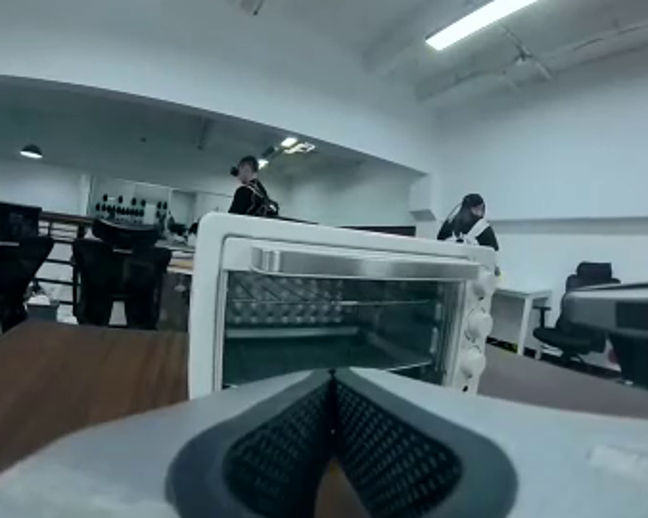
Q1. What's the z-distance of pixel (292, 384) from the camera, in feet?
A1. 0.3

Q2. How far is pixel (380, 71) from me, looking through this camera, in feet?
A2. 9.1

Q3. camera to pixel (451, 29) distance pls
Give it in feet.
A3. 5.3

